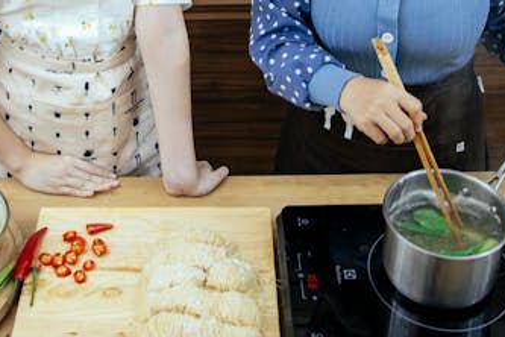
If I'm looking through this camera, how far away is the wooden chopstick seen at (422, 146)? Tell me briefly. 134 cm.
